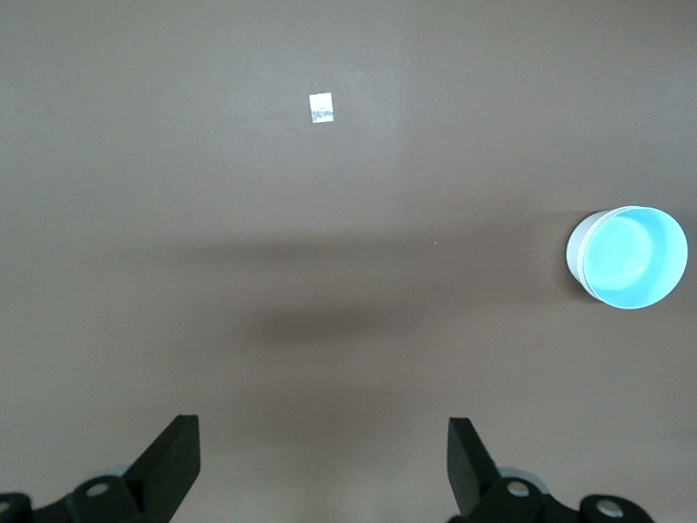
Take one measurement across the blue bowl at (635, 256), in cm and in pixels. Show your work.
Physical size ≈ 12.2 cm
Edges: (611, 305), (658, 210)
Size in pixels = √((658 - 611)² + (305 - 210)²) = 106 px
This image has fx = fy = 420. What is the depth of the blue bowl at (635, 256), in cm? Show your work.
Distance = focal length × physical size / size in pixels = 420 × 12.2 / 106 = 48.3 cm
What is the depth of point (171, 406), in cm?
54.2
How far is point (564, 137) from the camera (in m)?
0.50
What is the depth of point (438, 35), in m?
0.46
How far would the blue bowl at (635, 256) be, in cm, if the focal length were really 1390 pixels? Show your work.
Distance = focal length × physical size / size in pixels = 1390 × 12.2 / 106 = 160.0 cm
